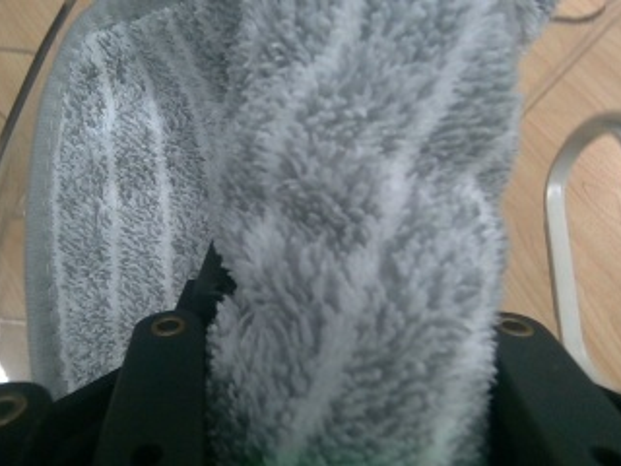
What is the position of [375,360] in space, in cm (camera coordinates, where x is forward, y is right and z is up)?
(6.2, 0.9, -1.9)

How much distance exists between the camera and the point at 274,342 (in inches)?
2.61

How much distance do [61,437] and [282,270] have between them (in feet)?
0.14

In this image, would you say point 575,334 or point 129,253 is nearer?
point 129,253

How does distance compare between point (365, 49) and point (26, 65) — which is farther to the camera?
point (26, 65)

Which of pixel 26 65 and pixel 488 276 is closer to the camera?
pixel 488 276

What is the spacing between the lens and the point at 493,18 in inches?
2.74

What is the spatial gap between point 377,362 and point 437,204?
2.6cm

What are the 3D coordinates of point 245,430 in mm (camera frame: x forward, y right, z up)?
(65, -10, -31)

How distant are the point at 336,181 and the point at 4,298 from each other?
0.719 feet

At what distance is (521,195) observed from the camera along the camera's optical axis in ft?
0.84

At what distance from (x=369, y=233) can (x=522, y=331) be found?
0.113ft

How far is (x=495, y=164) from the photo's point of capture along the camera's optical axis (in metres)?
0.07

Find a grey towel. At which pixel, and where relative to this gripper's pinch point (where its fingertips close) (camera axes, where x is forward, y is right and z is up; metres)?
(352,195), offset (-0.047, 0.007, 0.014)

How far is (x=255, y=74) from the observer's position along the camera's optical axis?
0.226 ft

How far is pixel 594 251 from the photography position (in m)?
0.25

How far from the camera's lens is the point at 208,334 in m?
0.07

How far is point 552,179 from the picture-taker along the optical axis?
26.2 centimetres
